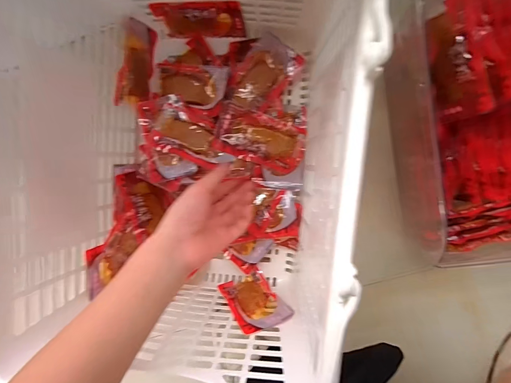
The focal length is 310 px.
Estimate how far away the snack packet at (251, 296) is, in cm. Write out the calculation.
Opposite edges: (246, 275), (274, 326)
Physical size ≈ 7.7 cm
Size in pixels = sqrt((274 - 246)^2 + (326 - 275)^2) = 58 px
Distance = focal length * physical size / size in pixels = 310 * 7.7 / 58 = 41.2 cm
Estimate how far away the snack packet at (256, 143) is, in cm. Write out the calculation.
Opposite edges: (218, 127), (304, 154)
Physical size ≈ 12.1 cm
Size in pixels = sqrt((304 - 218)^2 + (154 - 127)^2) = 90 px
Distance = focal length * physical size / size in pixels = 310 * 12.1 / 90 = 41.7 cm
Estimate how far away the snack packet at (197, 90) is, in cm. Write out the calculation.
Opposite edges: (159, 85), (225, 90)
Physical size ≈ 9.0 cm
Size in pixels = sqrt((225 - 159)^2 + (90 - 85)^2) = 66 px
Distance = focal length * physical size / size in pixels = 310 * 9.0 / 66 = 42.3 cm
